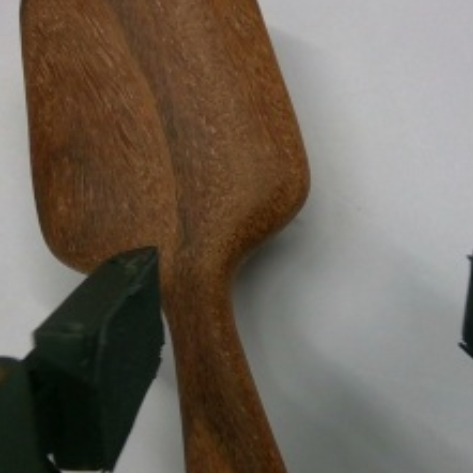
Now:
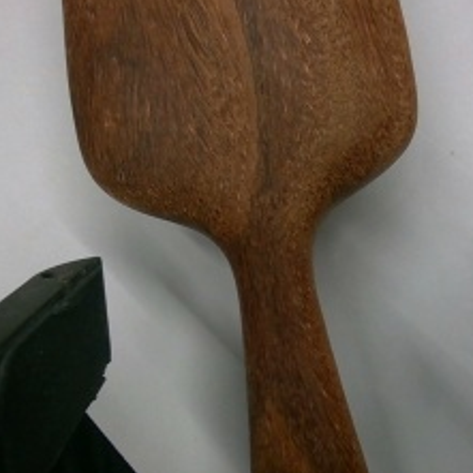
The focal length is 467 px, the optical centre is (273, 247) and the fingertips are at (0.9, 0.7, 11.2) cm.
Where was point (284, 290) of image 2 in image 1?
[204, 325]
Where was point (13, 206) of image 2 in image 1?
out of view
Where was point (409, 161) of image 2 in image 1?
[321, 218]
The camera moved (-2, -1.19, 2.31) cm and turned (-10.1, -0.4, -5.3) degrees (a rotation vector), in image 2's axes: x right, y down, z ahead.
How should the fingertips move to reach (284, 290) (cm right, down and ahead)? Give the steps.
In image 1: (204, 325)
Lens distortion: small
Corrected for the turn = (204, 325) rotated by (10.1, 0.4, 5.3) degrees = (205, 236)
Disparity in x = 205 - 284 = -79 px
Pixels from centre = 205 - 273 = -68 px
Depth = (focal length * move right - pixels from centre * move ahead) / disparity = (467 * (-2) - (-68) * 2.31) / (-79) = (-934 - (-157.08)) / (-79) = -776.92 / (-79) = 9.8 cm
Right of the camera = (x - centre x) * depth / focal length = (284 - 273) * 9.8 / 467 = 0.2 cm
Down from the camera = (y - centre y) * depth / focal length = (290 - 247) * 9.8 / 467 = 0.9 cm
Offset = (right, down, depth) - fingertips = (0.2, 0.9, 9.8) - (0.9, 0.7, 11.2) = (-0.7, 0.2, -1.4) cm
Would closing now pinch that exact spot? yes
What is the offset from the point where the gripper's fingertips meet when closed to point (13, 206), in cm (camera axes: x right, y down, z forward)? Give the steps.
In image 1: out of view, so can't triangulate
Depth ~ 14.0 cm
Right of the camera = (x - centre x) * depth / focal length = (13 - 273) * 14.0 / 467 = -7.8 cm
Down from the camera = (y - centre y) * depth / focal length = (206 - 247) * 14.0 / 467 = -1.2 cm
Offset = (right, down, depth) - fingertips = (-7.8, -1.2, 14.0) - (0.9, 0.7, 11.2) = (-8.7, -1.9, 2.8) cm
Would closing now pinch that exact spot? no
